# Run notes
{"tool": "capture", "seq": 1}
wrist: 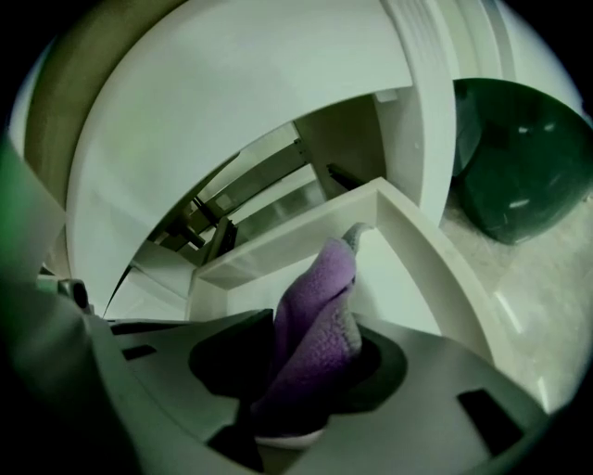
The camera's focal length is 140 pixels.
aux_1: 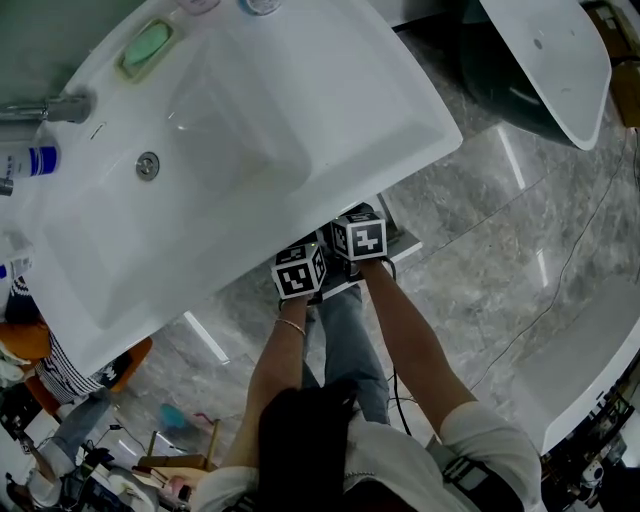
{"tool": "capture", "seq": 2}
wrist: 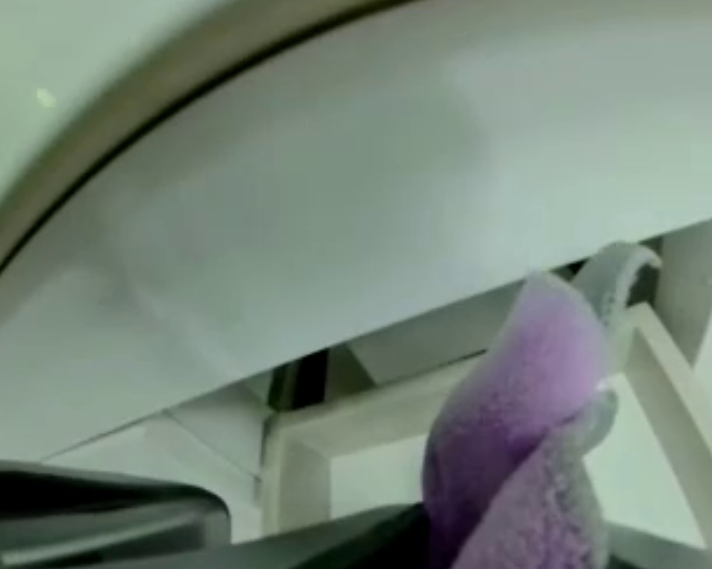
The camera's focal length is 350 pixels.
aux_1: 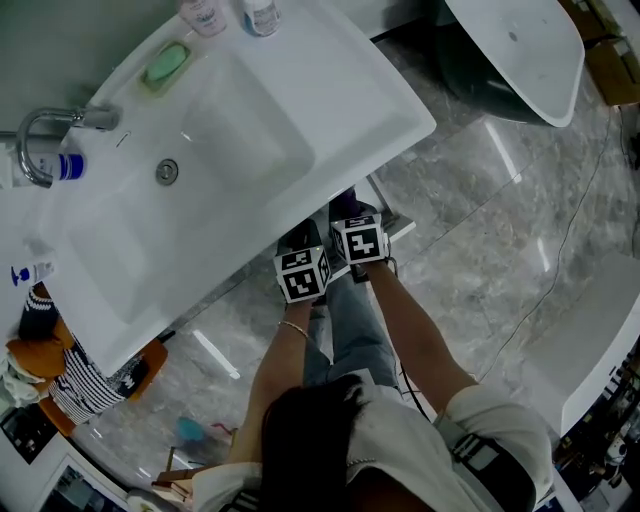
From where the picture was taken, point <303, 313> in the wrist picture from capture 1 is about 87 mm away.
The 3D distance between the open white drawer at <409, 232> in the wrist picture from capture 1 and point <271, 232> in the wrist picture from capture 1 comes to 123 mm.
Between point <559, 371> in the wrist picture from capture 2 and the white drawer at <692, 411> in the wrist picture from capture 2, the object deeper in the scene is the white drawer at <692, 411> in the wrist picture from capture 2.
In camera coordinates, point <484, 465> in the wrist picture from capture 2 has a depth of 83 mm.
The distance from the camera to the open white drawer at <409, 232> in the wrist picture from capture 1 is 94 mm.
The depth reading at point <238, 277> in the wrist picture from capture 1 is 172 mm.
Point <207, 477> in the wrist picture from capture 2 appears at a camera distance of 202 mm.
